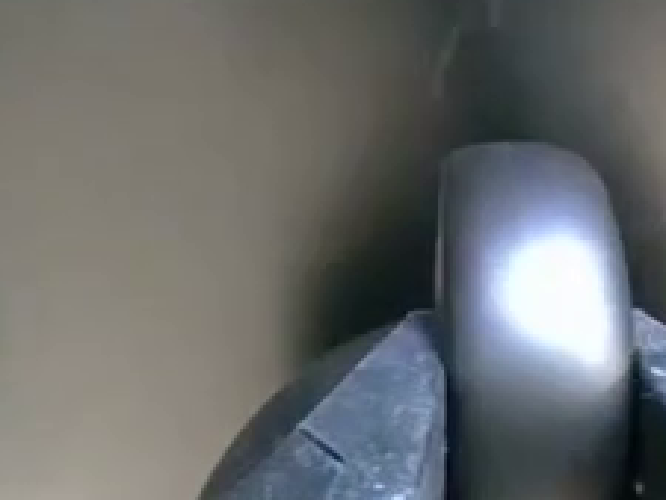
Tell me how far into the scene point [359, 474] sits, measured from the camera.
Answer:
The distance between the lens and point [359, 474] is 7.0 centimetres.
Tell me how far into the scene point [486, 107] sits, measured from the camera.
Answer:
The distance between the lens and point [486, 107] is 16.5 centimetres.
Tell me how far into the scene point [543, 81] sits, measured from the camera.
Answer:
The distance between the lens and point [543, 81] is 16.1 centimetres.
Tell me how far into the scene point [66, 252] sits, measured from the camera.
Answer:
The distance between the lens and point [66, 252] is 19.1 centimetres.
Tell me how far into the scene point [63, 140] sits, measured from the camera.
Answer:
The distance between the lens and point [63, 140] is 18.0 centimetres.
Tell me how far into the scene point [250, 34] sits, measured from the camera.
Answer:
The distance between the lens and point [250, 34] is 16.5 centimetres.
